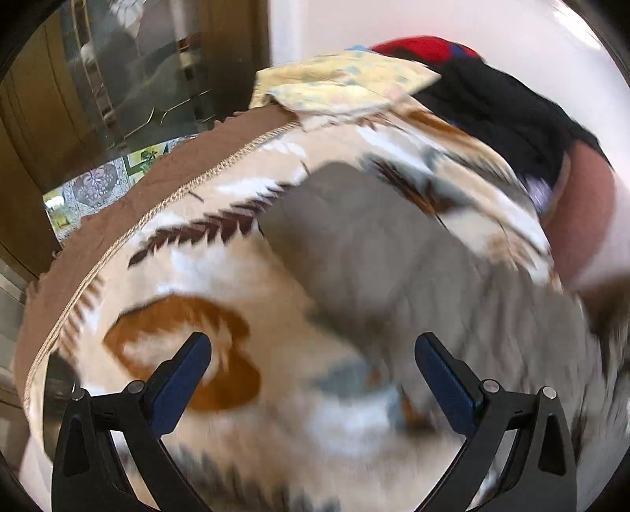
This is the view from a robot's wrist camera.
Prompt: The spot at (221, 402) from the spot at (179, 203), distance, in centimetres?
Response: The distance is about 23.4 centimetres.

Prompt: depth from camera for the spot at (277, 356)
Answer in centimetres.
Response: Depth: 18.6 centimetres.

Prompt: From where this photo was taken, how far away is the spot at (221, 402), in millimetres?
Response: Its depth is about 161 millimetres.

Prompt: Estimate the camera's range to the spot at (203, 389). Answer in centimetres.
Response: I'd say 16.5 centimetres.

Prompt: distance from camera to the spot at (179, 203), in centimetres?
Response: It's 26.5 centimetres away.

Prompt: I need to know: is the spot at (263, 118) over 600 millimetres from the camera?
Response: No.

